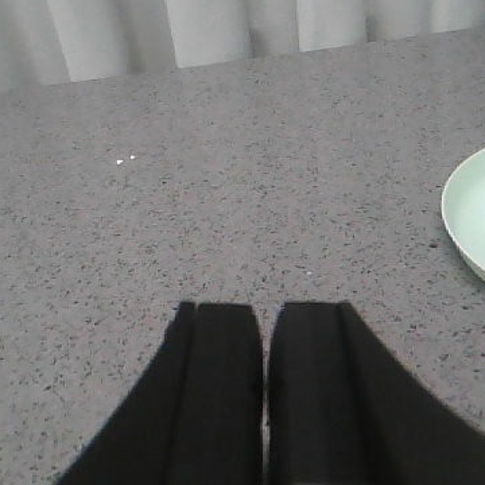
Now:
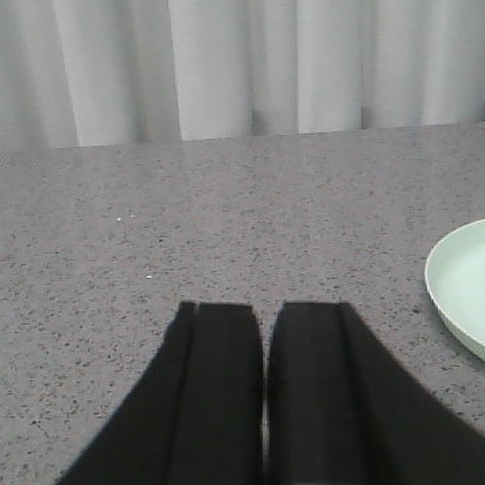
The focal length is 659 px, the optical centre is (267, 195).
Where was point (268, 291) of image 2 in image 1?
[278, 233]
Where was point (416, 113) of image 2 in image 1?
[425, 20]
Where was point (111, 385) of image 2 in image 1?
[123, 344]
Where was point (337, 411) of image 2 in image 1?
on the gripper
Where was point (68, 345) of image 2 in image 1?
[76, 303]
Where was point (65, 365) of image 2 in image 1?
[75, 325]
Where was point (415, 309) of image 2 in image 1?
[432, 243]
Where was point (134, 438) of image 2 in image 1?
on the gripper
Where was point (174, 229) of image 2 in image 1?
[177, 169]
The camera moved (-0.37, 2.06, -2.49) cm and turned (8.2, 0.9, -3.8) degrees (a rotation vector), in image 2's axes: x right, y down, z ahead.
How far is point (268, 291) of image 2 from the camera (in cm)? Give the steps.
Match in image 1: (278, 233)
Lens distortion: small
With the camera's turn undone = (278, 233) rotated by (-8.2, -0.9, 3.8) degrees = (262, 329)
Disparity in y = 329 − 291 = 38 px
Pixels from centre = 329 − 195 = 134 px
Depth = (focal length × move down − pixels from centre × move ahead) ÷ disparity = (659 × 2.06 − 134 × (-2.49)) ÷ 38 = (1357.54 − (-333.66)) ÷ 38 = 1691.2 ÷ 38 = 44.5 cm
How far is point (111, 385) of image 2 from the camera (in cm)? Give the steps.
Match in image 1: (123, 344)
Lens distortion: small
With the camera's turn undone = (123, 344) rotated by (-8.2, -0.9, 3.8) degrees = (92, 437)
Disparity in y = 437 − 385 = 52 px
Pixels from centre = 437 − 195 = 242 px
Depth = (focal length × move down − pixels from centre × move ahead) ÷ disparity = (659 × 2.06 − 242 × (-2.49)) ÷ 52 = (1357.54 − (-602.58)) ÷ 52 = 1960.12 ÷ 52 = 37.7 cm
